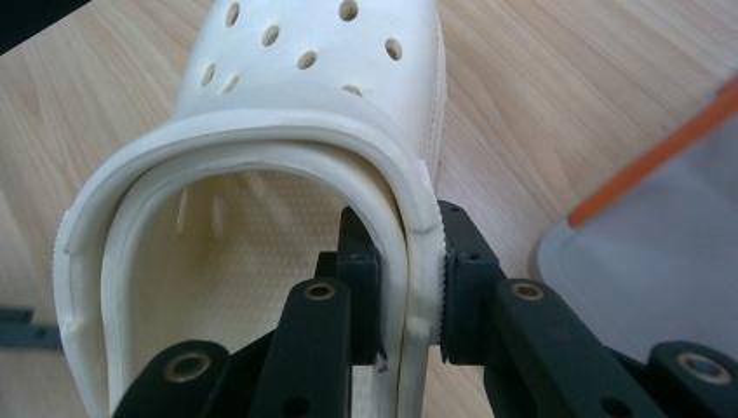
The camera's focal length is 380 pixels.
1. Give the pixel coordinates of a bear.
This image doesn't seem to have a bear in it.
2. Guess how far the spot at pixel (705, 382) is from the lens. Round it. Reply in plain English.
Depth: 5 centimetres.
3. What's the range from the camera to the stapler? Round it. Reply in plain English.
I can't answer that: there isn't a stapler in the photo.
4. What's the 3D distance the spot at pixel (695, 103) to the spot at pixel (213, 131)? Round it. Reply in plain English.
Around 25 centimetres, point to point.
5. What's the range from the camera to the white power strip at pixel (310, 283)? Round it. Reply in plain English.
I can't tell, because I don't see any white power strip.
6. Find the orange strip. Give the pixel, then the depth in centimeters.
(660, 155), 15 centimetres
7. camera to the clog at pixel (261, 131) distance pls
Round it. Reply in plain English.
Estimated at 7 centimetres.
